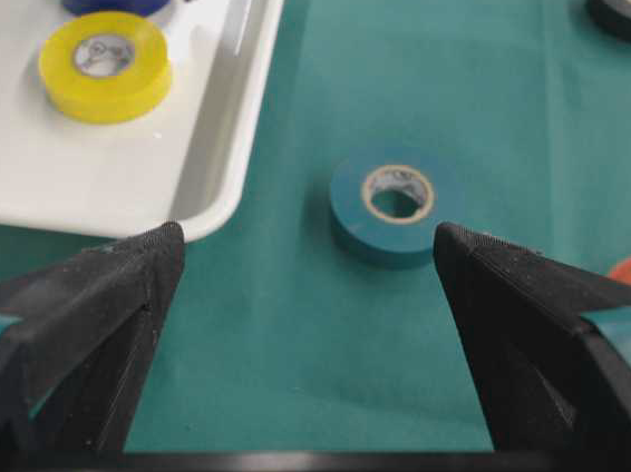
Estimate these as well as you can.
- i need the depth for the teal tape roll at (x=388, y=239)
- about 36.0 cm
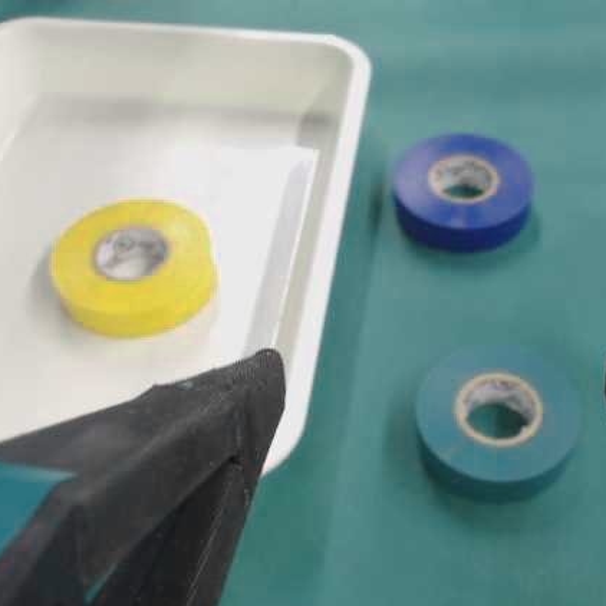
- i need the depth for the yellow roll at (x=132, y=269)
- about 43.3 cm
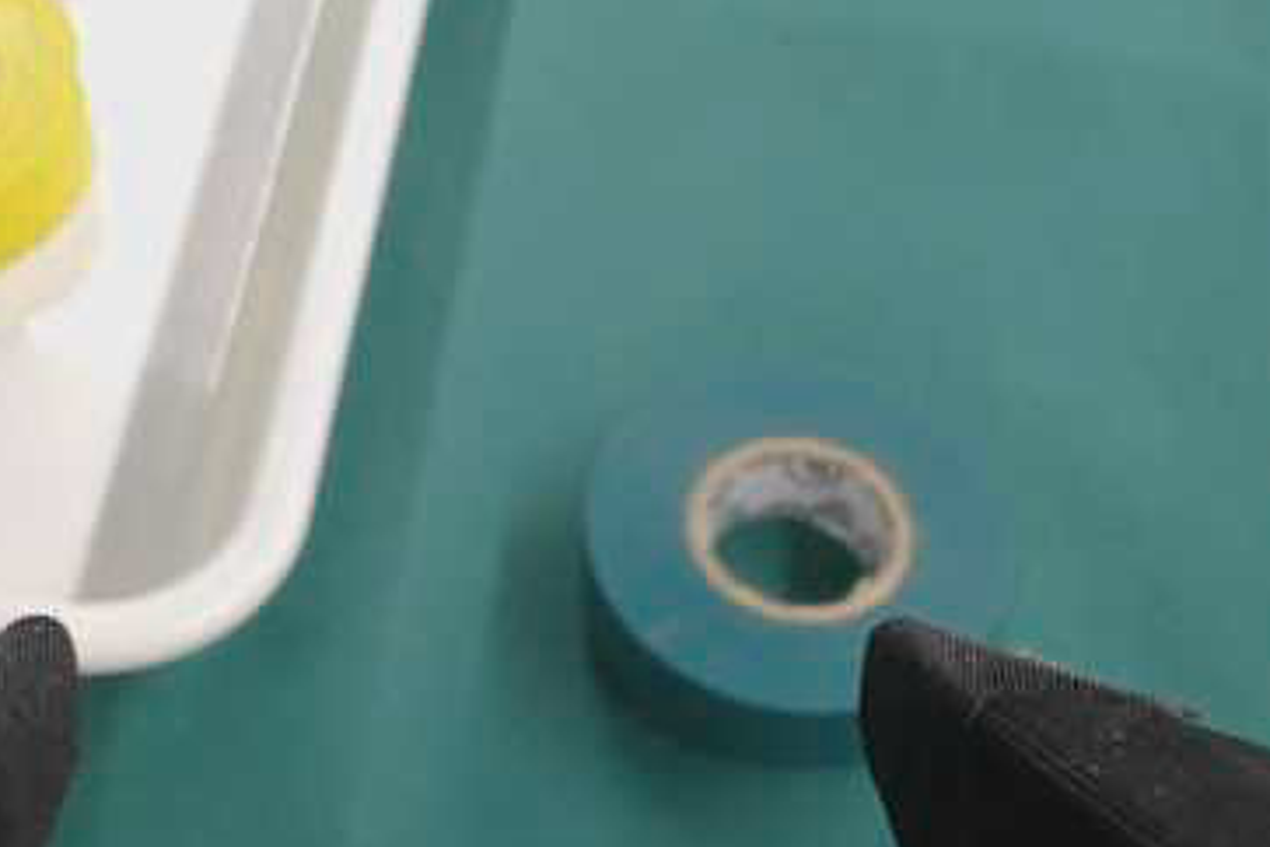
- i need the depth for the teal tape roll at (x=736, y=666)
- about 35.9 cm
